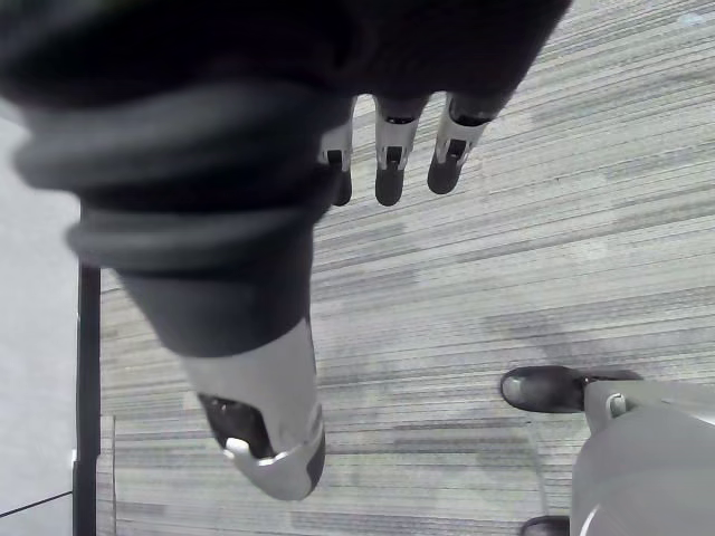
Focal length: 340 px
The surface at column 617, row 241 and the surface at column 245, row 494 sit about 0.815 m from each other.
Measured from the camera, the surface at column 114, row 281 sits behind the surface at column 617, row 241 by 0.406 m.
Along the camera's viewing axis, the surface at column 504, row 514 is 0.529 m out.
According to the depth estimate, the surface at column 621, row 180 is 0.546 m from the camera.
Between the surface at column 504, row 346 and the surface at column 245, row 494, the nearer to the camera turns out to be the surface at column 504, row 346.
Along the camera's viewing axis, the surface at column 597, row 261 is 0.540 m out.
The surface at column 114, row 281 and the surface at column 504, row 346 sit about 0.984 m from each other.
